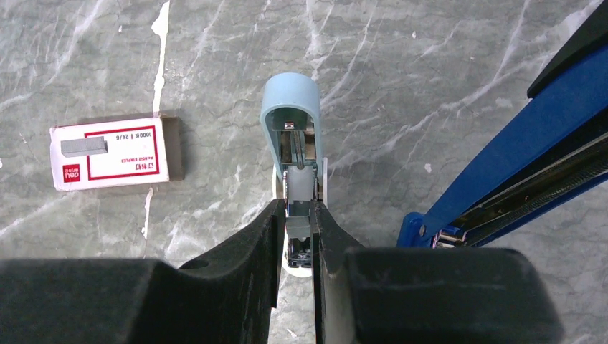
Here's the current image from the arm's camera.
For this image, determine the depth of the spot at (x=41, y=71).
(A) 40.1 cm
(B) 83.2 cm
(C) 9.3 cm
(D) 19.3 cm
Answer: (D)
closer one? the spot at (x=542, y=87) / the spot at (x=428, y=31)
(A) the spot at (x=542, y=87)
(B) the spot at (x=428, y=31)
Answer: (A)
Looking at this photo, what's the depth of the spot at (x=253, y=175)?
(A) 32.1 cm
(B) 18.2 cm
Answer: (B)
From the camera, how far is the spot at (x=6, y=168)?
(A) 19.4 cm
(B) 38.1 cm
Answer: (A)
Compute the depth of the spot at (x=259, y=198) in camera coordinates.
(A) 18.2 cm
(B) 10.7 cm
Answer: (A)
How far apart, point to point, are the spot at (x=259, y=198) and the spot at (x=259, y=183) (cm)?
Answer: 0.8 cm
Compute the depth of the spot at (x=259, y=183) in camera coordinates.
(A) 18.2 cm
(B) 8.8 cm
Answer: (A)
